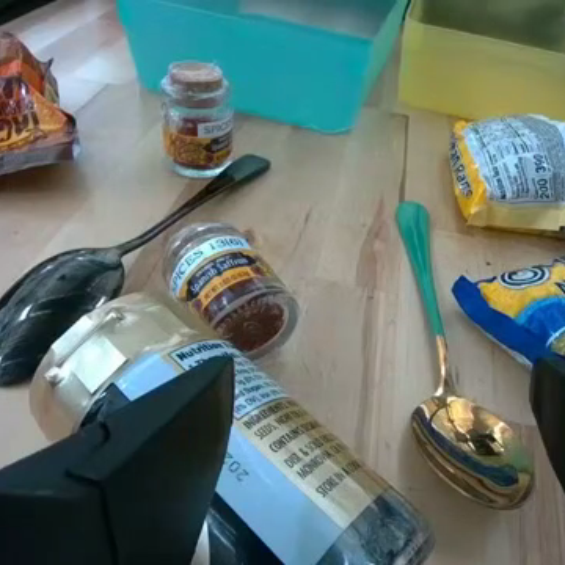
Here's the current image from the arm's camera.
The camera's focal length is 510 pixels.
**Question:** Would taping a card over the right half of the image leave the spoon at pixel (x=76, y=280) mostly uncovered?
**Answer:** yes

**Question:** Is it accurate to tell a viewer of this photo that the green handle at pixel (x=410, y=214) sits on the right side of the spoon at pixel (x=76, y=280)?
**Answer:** yes

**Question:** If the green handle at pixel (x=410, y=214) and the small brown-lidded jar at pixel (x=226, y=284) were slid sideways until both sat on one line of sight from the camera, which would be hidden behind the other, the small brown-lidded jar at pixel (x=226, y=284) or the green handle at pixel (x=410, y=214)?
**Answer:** the green handle

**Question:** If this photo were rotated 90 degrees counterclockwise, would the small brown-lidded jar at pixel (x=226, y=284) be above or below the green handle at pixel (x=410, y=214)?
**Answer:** below

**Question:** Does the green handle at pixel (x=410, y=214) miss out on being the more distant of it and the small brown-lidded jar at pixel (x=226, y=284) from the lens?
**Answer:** no

